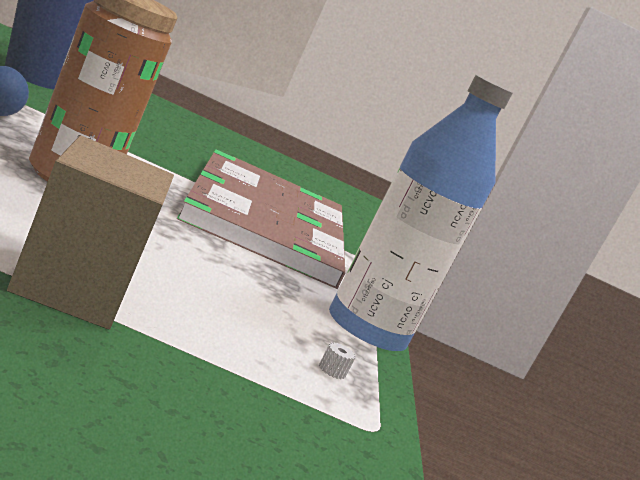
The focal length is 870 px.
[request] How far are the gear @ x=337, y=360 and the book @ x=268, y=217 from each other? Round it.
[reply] Approximately 24 centimetres
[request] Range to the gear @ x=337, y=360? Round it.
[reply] Approximately 57 centimetres
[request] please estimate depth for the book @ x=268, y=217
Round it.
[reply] Approximately 78 centimetres
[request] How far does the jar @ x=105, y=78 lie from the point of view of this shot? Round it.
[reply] Approximately 64 centimetres
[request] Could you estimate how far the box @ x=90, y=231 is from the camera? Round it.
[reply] Approximately 48 centimetres
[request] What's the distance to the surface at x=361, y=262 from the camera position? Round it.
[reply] Approximately 66 centimetres
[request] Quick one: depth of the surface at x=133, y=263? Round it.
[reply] Approximately 49 centimetres
